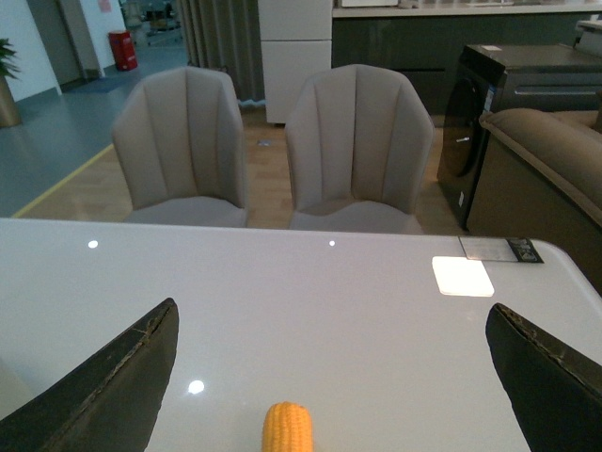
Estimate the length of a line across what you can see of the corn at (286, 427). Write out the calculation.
Physical size: about 5.0 cm
Edges: (262, 427), (312, 427)
Size in pixels = 312 - 262 = 50 px
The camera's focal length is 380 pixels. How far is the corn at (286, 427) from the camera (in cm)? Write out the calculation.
Depth = focal length * physical size / size in pixels = 380 * 5.0 / 50 = 38.0 cm
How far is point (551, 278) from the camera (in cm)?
64.1
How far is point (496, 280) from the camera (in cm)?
63.7
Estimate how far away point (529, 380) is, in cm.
8.3
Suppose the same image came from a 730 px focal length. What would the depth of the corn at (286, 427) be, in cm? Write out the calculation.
Depth = focal length * physical size / size in pixels = 730 * 5.0 / 50 = 73.0 cm
